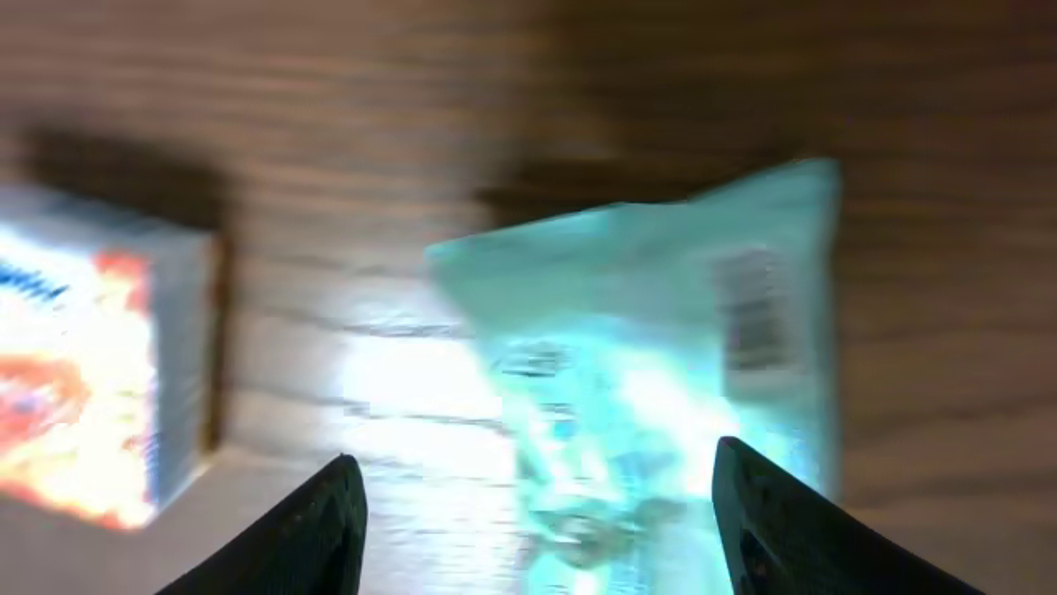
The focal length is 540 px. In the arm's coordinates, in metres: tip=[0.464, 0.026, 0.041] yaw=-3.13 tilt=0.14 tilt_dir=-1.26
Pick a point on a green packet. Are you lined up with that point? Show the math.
Green packet: at (630, 387)
Going straight down, the gripper lands at: (528, 419)
Error right in the picture ≈ 0.022 m
Error up in the picture ≈ 0.008 m
Picture right, in the arm's axes = (cos(yaw), sin(yaw)) = (cos(-3.13), sin(-3.13)) = (-1.000, -0.012)
Picture up, in the arm's axes = (-sin(yaw), cos(yaw)) = (0.012, -1.000)
Move = error right * picture right + error up * picture up = 0.022 * (-1.000, -0.012) + 0.008 * (0.012, -1.000) = (-0.022, -0.008) m
Goal = tip + move = (0.464, 0.026) + (-0.022, -0.008) = (0.442, 0.018) m
Distance to move = sqrt((-0.022)^2 + (-0.008)^2) = 0.023 m
Lined up (within 0.02 m)? 0.023 >= 0.02, so no
